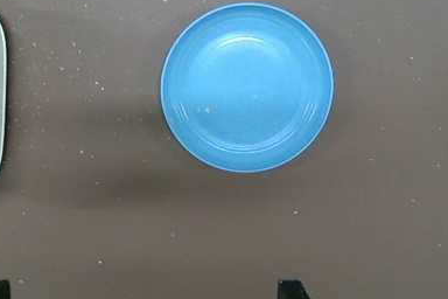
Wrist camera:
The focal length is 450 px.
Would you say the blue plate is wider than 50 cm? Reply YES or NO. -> NO.
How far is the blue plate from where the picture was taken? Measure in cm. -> 54.0
